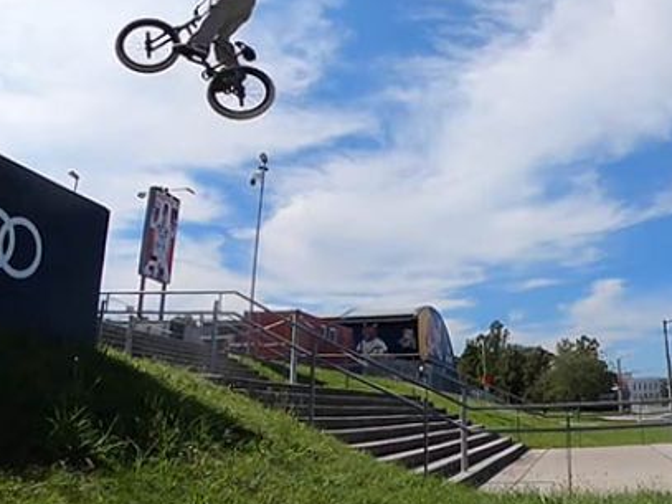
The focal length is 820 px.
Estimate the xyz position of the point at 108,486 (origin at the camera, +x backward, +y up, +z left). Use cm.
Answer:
(-509, -137, 134)

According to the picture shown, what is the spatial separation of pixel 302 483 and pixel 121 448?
4.85 ft

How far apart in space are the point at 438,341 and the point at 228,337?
3902cm

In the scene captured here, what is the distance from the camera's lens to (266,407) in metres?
11.0

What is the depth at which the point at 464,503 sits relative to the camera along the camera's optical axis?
8092 millimetres

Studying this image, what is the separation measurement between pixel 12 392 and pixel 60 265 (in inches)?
132

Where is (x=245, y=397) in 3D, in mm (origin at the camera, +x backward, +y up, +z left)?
(-11061, -1879, 1166)

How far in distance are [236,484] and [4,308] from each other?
3724 millimetres

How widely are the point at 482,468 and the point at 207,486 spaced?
927 centimetres

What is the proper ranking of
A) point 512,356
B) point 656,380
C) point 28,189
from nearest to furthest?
point 28,189
point 656,380
point 512,356

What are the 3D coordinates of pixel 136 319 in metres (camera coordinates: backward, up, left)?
(-18.61, -1.45, 4.37)

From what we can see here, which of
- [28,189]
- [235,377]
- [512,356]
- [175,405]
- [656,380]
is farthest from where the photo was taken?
[512,356]

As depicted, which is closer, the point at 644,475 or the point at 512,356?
the point at 644,475

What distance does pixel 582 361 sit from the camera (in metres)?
62.9

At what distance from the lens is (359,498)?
6.61 metres

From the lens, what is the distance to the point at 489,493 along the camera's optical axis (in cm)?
1001

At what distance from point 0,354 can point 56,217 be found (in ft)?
8.66

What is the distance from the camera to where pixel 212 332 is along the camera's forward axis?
19088 mm

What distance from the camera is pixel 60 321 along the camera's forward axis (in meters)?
9.17

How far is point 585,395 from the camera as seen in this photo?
6038cm

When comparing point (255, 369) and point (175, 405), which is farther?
point (255, 369)

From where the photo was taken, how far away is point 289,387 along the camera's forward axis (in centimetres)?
1360
